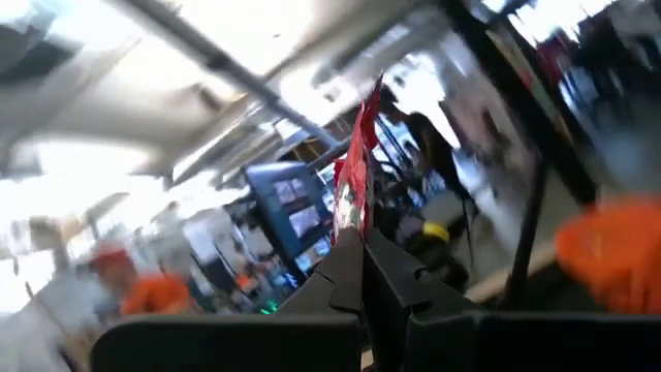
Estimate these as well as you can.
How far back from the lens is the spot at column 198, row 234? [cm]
Around 376 cm.
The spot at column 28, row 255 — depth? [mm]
It's about 3110 mm away.
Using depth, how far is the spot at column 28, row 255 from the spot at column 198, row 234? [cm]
It's about 150 cm.
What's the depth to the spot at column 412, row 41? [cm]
I'd estimate 327 cm.
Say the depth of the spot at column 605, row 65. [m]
The spot at column 605, row 65 sits about 2.71 m away.
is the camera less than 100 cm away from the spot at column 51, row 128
No.
